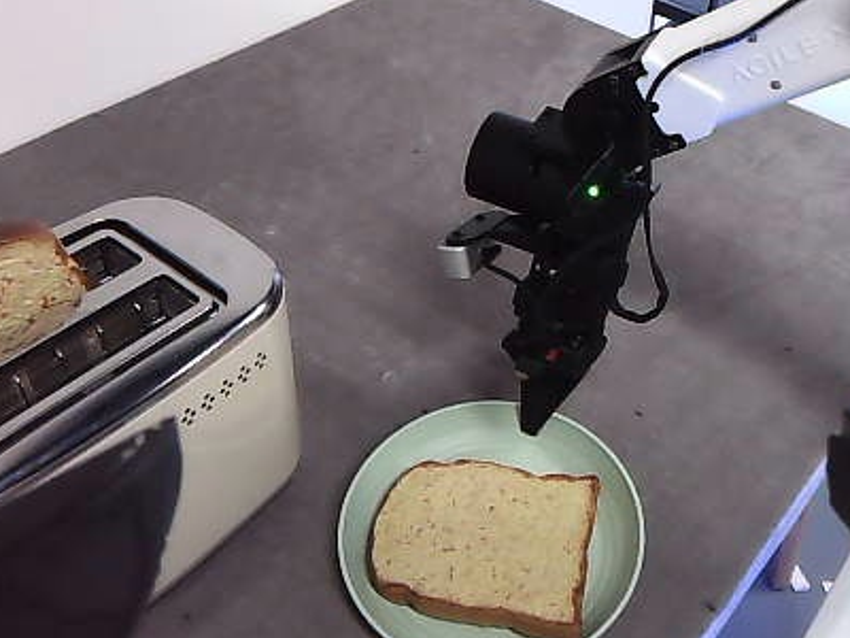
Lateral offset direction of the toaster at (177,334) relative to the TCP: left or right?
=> left
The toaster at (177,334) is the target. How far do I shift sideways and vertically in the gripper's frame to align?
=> left by 0.182 metres, down by 0.155 metres
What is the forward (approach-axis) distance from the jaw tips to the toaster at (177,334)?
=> 0.363 metres
